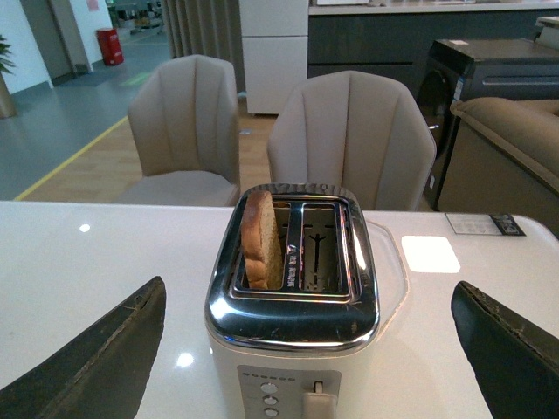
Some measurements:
Question: Can the camera see the bread right now? Return a boolean.
Answer: true

Question: Where in the image do you see the toaster, and how far from the camera (in m)?
Answer: (293, 348), 0.27 metres

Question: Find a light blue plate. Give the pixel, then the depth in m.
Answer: not found

Question: From the camera, how far is the lever near (317, 396)? Report lengths in m. Round it.
Answer: 0.28 metres

